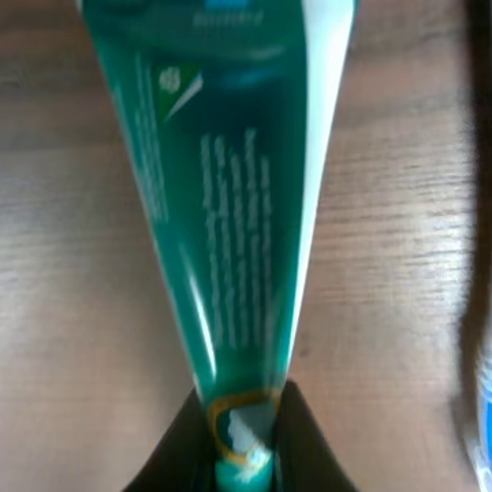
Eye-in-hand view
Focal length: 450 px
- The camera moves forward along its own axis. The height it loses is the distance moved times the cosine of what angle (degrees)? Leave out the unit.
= 34
